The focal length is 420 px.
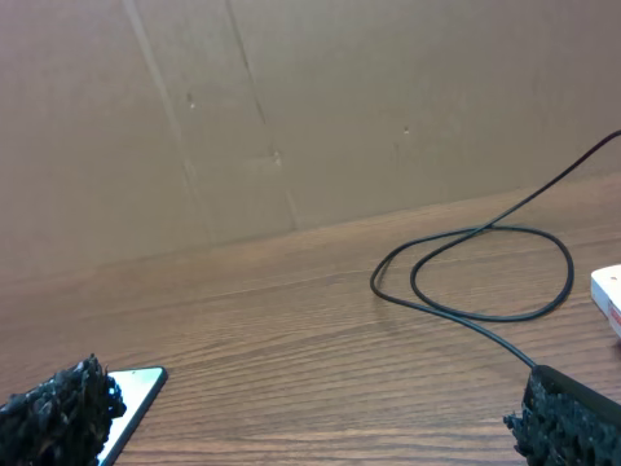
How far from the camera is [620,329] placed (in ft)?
0.906

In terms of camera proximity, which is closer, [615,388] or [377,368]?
[615,388]

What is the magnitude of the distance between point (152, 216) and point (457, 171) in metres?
0.487

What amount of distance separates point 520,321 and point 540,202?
0.784ft

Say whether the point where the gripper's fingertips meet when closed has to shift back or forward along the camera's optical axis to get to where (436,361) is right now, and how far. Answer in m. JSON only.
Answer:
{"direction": "forward", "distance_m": 0.243}

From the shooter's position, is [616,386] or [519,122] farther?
[519,122]

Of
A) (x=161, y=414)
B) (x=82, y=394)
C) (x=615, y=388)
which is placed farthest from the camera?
(x=161, y=414)

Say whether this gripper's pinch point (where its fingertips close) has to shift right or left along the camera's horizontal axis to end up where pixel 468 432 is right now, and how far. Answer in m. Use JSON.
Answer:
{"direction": "right", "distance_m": 0.103}

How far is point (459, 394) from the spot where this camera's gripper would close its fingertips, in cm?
25.0

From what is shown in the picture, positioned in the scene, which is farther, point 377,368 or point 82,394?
point 377,368

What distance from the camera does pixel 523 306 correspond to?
366 mm

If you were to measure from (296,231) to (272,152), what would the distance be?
0.129 m

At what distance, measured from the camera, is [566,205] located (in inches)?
19.72

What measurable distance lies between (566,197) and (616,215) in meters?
0.074

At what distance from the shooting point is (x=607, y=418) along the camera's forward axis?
6.8 cm

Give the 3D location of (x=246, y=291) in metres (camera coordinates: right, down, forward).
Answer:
(-0.080, 0.074, 0.531)

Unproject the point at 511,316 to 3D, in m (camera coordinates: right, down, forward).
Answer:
(0.174, 0.072, 0.356)

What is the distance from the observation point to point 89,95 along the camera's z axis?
24.84 inches

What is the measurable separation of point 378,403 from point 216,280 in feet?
1.076

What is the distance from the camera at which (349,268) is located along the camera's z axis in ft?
1.679

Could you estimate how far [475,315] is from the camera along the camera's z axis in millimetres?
372

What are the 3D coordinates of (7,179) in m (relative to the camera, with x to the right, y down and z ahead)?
(-0.513, -0.091, 0.719)

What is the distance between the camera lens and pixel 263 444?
0.316 metres

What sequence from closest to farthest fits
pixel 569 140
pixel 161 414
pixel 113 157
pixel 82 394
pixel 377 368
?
1. pixel 82 394
2. pixel 377 368
3. pixel 161 414
4. pixel 569 140
5. pixel 113 157

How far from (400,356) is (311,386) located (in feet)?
0.262

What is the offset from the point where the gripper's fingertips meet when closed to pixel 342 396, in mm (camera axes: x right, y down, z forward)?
(23, 96, 240)

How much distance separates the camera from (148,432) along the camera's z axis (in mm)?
360
